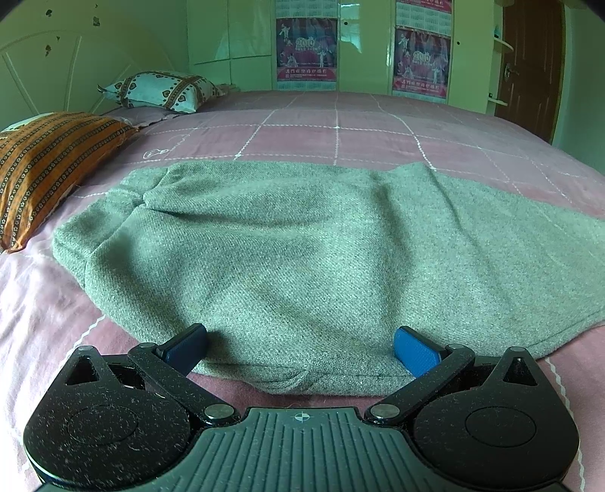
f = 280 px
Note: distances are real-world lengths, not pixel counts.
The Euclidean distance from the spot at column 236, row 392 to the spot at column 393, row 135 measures 558 millimeters.
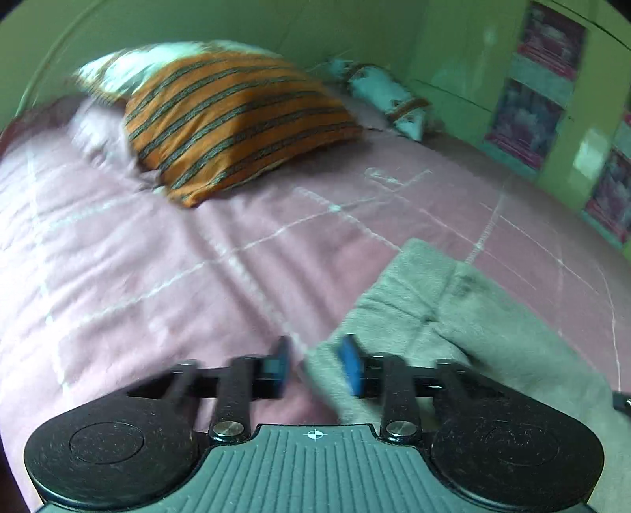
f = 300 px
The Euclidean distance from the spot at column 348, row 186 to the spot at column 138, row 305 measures 291 millimeters.
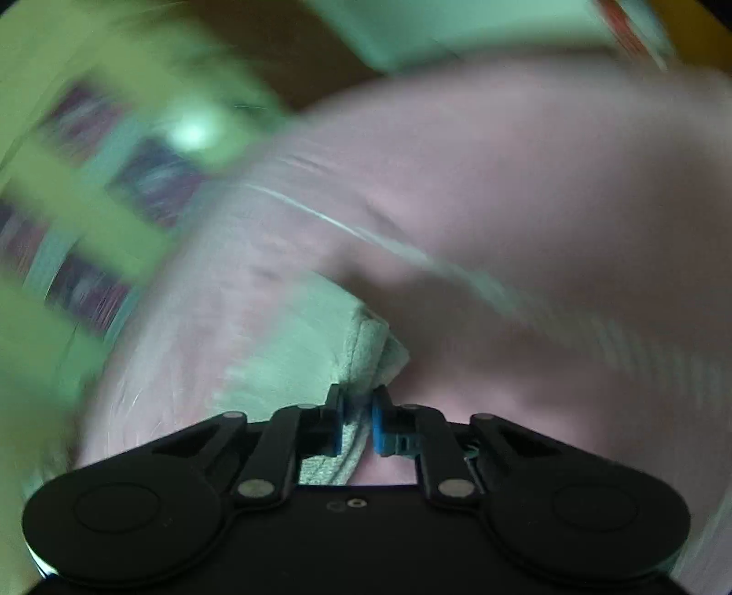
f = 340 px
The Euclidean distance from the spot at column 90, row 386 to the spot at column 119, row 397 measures 1495 millimeters.
